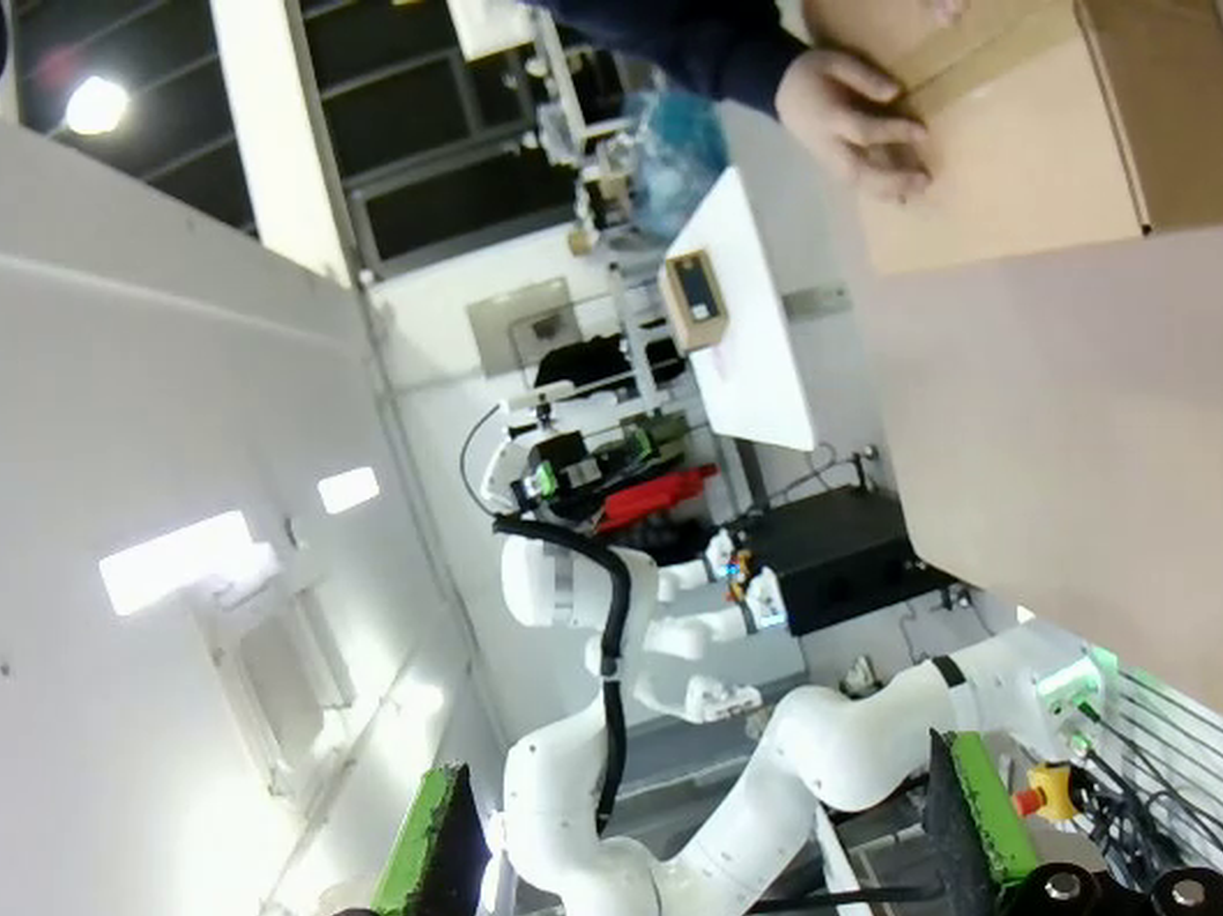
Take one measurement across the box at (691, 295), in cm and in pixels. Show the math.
Actual size ~ 23.4 cm
Opposite edges: (678, 257), (708, 345)
Apparent size = sqrt((708 - 678)**2 + (345 - 257)**2) = 93 px
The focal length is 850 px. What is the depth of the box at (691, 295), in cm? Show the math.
Distance = focal length * actual size / apparent size = 850 * 23.4 / 93 = 213.9 cm
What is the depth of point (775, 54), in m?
0.54
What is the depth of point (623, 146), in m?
4.19
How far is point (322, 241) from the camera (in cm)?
503.7
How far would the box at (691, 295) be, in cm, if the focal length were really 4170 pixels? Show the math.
Distance = focal length * actual size / apparent size = 4170 * 23.4 / 93 = 1049.2 cm
